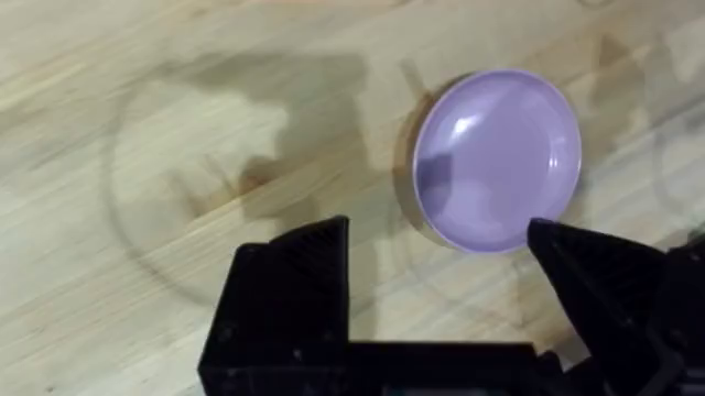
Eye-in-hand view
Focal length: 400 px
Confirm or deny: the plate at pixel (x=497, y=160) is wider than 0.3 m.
no
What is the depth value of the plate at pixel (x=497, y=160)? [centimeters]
About 39.9 cm.
